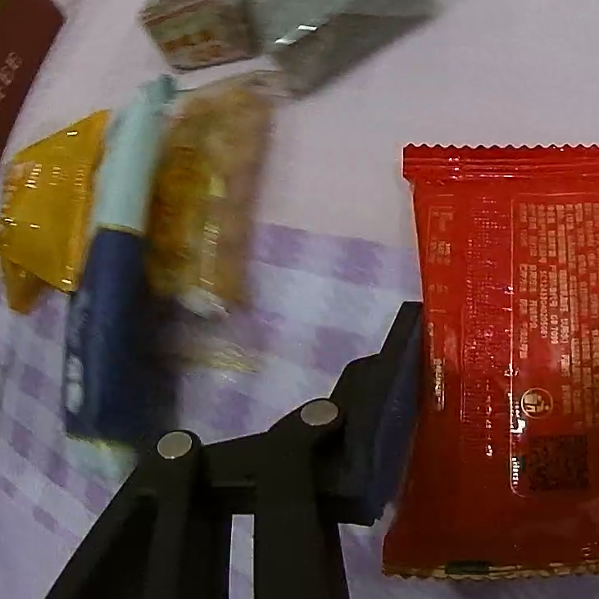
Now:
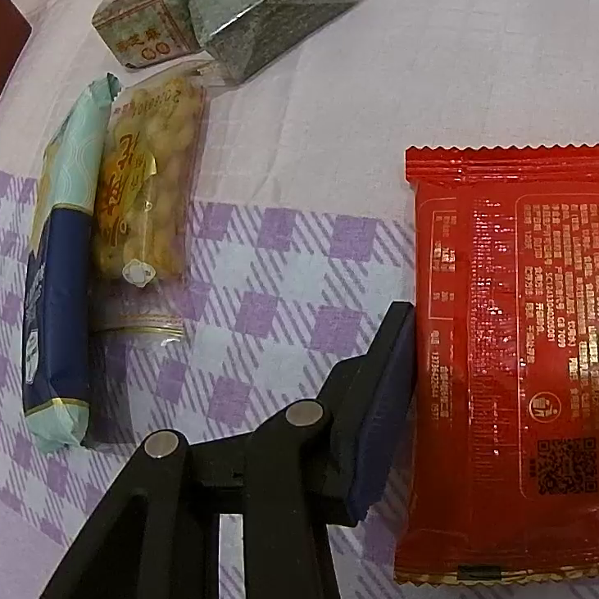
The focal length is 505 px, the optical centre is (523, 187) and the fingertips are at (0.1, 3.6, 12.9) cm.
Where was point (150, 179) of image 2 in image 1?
[212, 198]
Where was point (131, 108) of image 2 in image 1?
[188, 117]
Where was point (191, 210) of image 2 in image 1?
[256, 233]
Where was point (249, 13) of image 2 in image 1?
[319, 21]
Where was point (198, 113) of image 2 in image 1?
[262, 127]
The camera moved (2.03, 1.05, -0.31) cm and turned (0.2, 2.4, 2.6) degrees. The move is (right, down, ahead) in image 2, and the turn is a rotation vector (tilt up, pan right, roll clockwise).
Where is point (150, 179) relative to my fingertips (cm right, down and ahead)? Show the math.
Same point in image 1: (212, 198)
Lens distortion: too large to triangulate
Depth by eye ≈ 12.2 cm
Right of the camera ≈ -11.3 cm
Down from the camera ≈ -0.3 cm
Offset = (right, down, depth) − fingertips = (-11.3, -0.3, 12.2) − (0.1, 3.6, 12.9) = (-11.4, -3.9, -0.7) cm
Is that point where the fingertips would close? no
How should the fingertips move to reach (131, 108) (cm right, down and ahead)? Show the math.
Same point in image 1: (188, 117)
Lens distortion: too large to triangulate
Depth by eye ≈ 13.5 cm
Right of the camera ≈ -13.7 cm
Down from the camera ≈ -2.8 cm
Offset = (right, down, depth) − fingertips = (-13.7, -2.8, 13.5) − (0.1, 3.6, 12.9) = (-13.8, -6.4, 0.6) cm
Is that point where the fingertips would close? no
